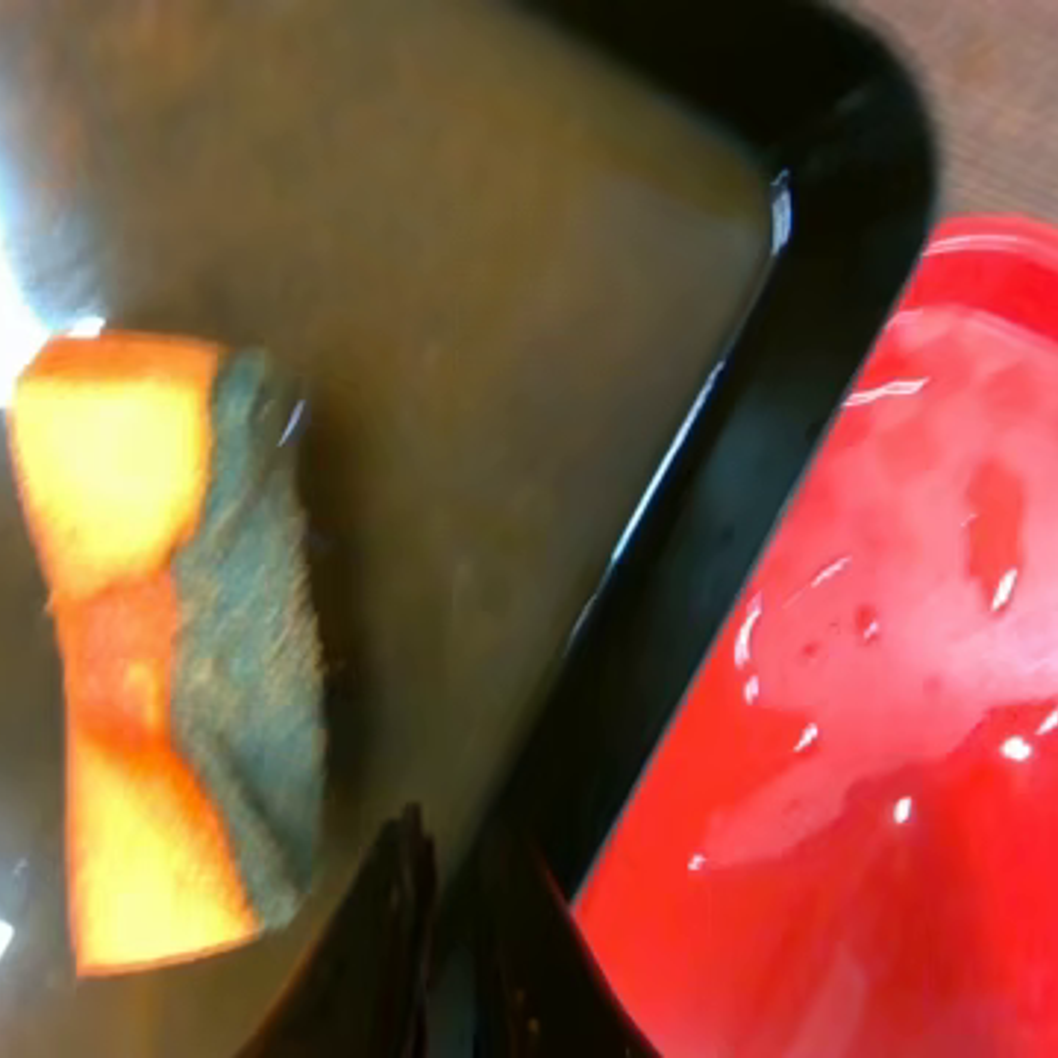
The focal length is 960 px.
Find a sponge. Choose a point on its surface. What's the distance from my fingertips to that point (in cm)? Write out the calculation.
Where the fingertips would meet: pixel (445, 869), depth ≈ 9.5 cm
Sponge: pixel (174, 680), depth ≈ 13.3 cm
Ahead = object depth − fingertip depth = 13.3 − 9.5 = 3.8 cm
Right of the fingertips ≈ -3.8 cm
Down from the fingertips ≈ -1.3 cm
Distance = √(ahead² + right² + down²) = √(3.8² + (-3.8)² + (-1.3)²) = 5.5 cm
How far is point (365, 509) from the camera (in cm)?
17.7
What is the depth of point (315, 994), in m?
0.06
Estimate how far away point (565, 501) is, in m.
0.18
